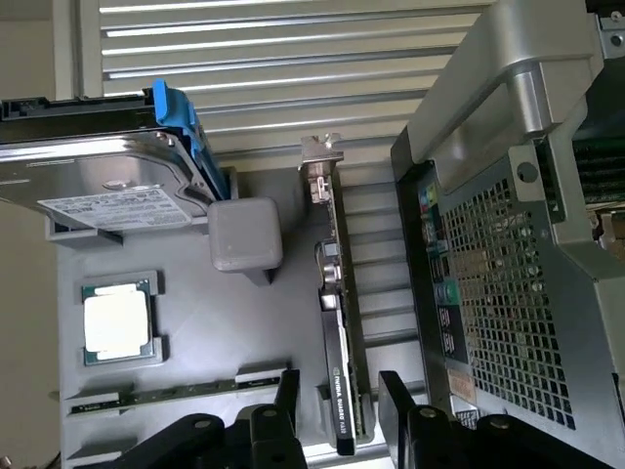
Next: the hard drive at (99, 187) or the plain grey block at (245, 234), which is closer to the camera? plain grey block
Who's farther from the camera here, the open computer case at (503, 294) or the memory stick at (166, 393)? memory stick
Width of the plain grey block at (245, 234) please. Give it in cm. 2.9
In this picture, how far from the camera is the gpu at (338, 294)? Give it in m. 0.214
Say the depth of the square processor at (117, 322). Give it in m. 0.264
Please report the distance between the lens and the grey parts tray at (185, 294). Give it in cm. 28.3
